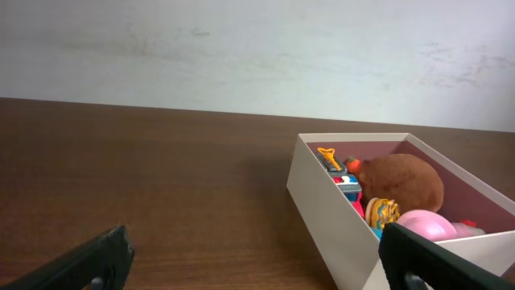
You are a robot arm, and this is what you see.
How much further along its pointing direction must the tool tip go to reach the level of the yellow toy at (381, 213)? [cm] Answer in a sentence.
The forward distance from the fingertips along the gripper's pointing direction to the yellow toy at (381, 213) is 17.2 centimetres.

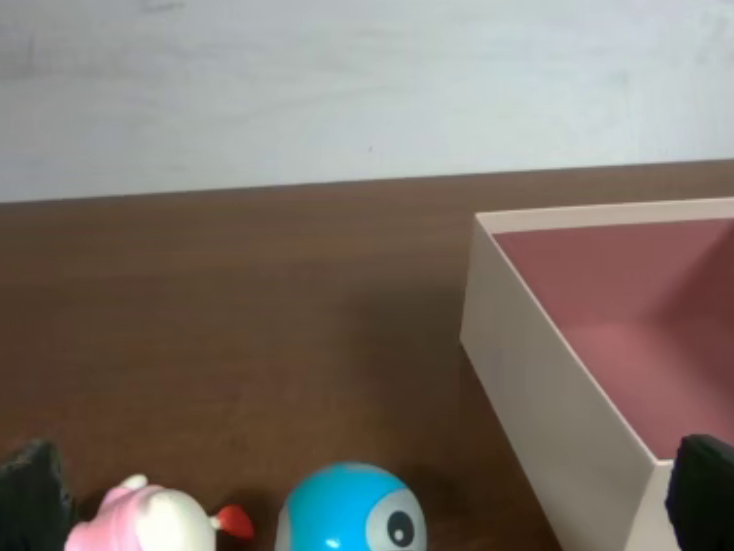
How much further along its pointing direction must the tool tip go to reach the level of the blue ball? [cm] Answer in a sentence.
The forward distance from the fingertips along the gripper's pointing direction to the blue ball is 8.5 centimetres.

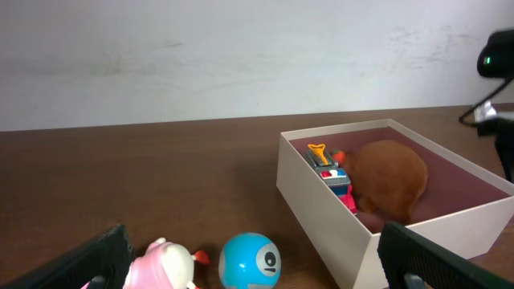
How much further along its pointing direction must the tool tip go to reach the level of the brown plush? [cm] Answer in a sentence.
The forward distance from the fingertips along the gripper's pointing direction to the brown plush is 22.1 centimetres.

